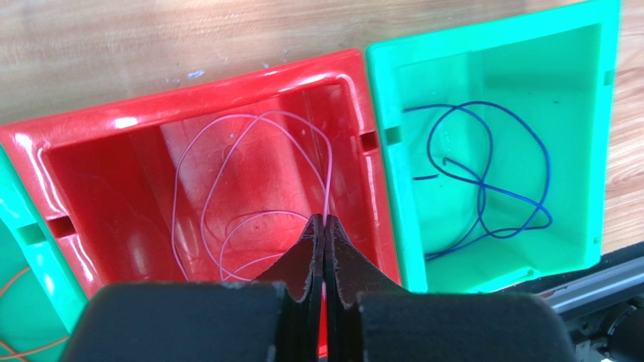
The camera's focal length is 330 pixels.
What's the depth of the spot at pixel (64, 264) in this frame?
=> 11.3 centimeters
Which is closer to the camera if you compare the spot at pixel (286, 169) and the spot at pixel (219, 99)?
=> the spot at pixel (219, 99)
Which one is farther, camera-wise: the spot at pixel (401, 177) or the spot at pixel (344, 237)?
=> the spot at pixel (401, 177)
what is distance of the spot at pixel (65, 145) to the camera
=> 10.2 centimeters
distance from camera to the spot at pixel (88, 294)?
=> 11.7 centimeters
